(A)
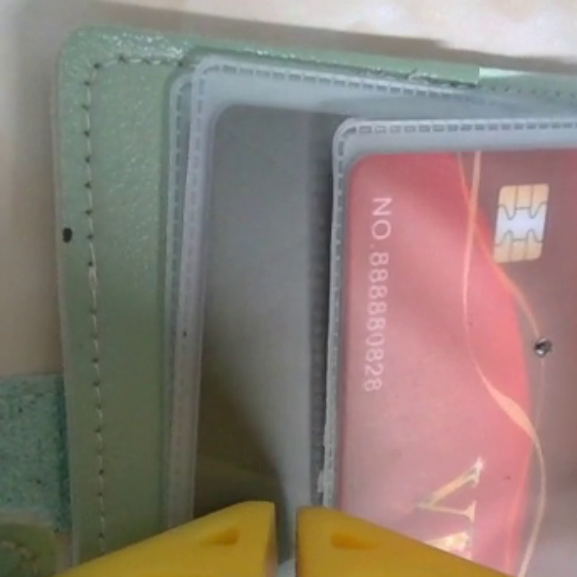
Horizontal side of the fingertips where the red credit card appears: right
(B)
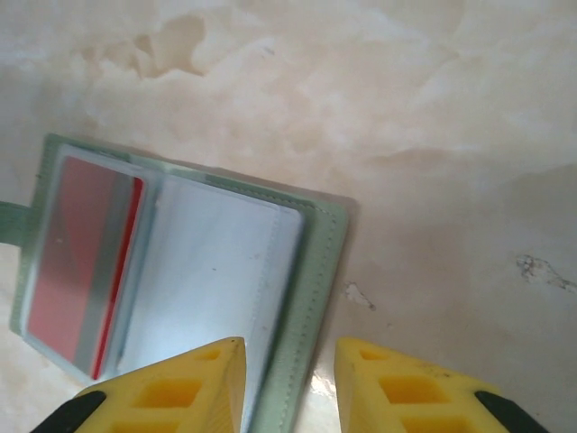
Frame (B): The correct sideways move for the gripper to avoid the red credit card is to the right.
